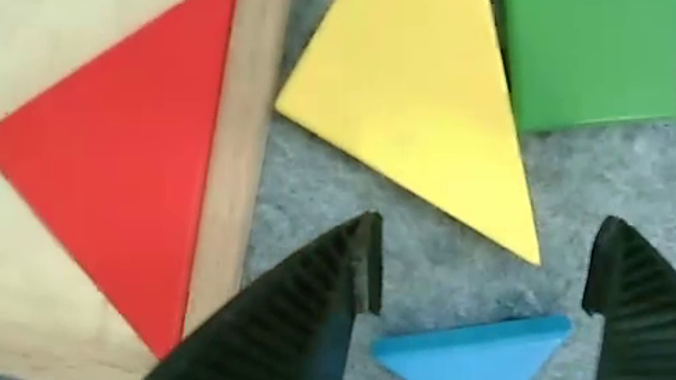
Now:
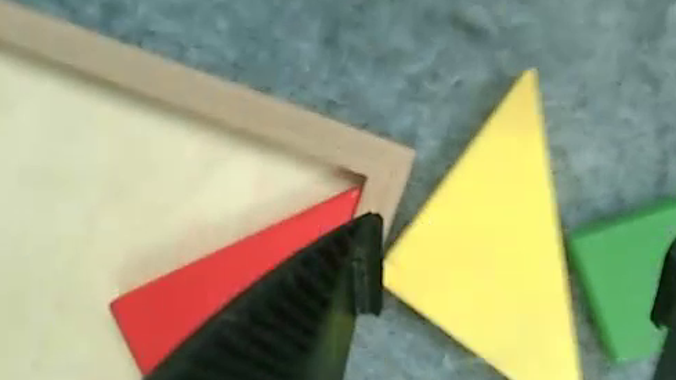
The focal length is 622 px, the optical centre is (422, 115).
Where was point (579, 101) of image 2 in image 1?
out of view
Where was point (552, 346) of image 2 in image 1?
[494, 126]
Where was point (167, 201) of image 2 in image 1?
[10, 8]
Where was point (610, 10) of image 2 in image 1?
out of view
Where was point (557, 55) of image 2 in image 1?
out of view
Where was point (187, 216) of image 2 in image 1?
[38, 24]
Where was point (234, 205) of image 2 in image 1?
[89, 4]
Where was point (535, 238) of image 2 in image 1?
out of view
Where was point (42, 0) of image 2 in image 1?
out of view
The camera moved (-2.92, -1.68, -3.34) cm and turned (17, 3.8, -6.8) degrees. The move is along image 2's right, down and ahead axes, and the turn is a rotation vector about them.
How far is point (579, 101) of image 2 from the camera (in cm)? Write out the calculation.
Match in image 1: out of view, so can't triangulate
Estimated depth ≈ 17.2 cm
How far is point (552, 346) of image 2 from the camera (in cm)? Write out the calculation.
Match in image 1: (494, 126)
Lens distortion: small
Without the rotation = (494, 126) rotated by (-17, -3.8, 6.8) degrees = (442, 323)
Parallax in x = 442 - 552 = -110 px
Pixels from centre = 442 - 422 = 20 px
Depth = (focal length · move right - pixels from centre · move ahead) / parallax = (622 · (-2.92) - 20 · (-3.34)) / (-110) = (-1816.24 - (-66.8)) / (-110) = -1749.44 / (-110) = 15.9 cm
